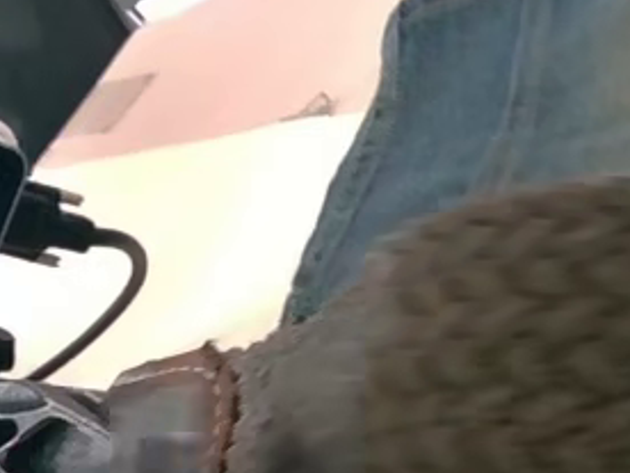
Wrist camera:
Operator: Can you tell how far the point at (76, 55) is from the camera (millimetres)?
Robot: It's about 965 mm away.
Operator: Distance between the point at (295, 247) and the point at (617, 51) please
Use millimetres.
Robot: 135 mm or so.
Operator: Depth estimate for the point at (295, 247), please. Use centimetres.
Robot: Roughly 36.2 cm.
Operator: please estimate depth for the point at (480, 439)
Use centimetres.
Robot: Roughly 7.2 cm.
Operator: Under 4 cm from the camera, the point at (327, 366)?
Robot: No.
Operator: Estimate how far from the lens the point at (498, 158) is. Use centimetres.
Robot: I'd estimate 30.5 cm.
